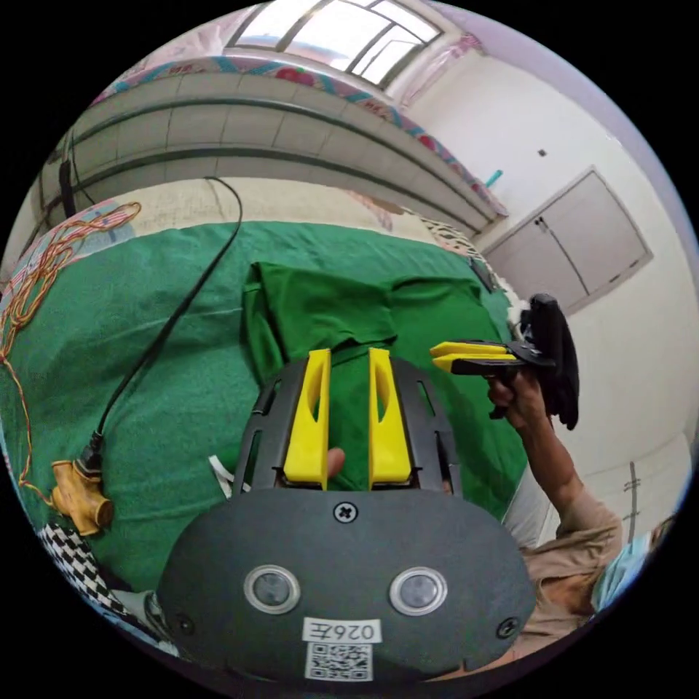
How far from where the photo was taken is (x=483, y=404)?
452 mm

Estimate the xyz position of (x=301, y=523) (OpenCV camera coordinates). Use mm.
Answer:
(-14, 45, 43)

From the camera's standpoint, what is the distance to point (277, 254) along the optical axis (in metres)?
0.30

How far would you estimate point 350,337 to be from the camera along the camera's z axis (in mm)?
313

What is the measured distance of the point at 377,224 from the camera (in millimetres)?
540

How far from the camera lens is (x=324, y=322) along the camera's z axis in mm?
303

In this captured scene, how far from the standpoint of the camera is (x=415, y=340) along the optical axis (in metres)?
0.40

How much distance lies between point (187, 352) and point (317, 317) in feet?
0.61

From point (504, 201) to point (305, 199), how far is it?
2.86 meters

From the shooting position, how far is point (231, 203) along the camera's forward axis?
30.6 cm

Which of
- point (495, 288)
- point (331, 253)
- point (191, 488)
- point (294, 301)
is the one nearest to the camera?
point (191, 488)

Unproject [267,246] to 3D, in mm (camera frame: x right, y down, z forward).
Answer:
(-143, -181, 293)

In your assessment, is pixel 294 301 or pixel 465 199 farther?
pixel 465 199

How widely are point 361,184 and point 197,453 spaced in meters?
1.48

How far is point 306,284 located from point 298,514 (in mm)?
294

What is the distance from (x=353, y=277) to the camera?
35.9cm

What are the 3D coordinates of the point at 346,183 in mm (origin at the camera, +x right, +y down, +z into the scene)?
(-41, -1042, 979)

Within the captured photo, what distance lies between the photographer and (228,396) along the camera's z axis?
0.21 m

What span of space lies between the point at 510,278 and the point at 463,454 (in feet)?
8.91

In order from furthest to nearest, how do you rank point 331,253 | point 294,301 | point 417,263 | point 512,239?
point 512,239 > point 417,263 > point 331,253 > point 294,301

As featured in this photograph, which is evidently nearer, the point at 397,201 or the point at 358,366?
the point at 358,366

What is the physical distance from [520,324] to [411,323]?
0.77 metres
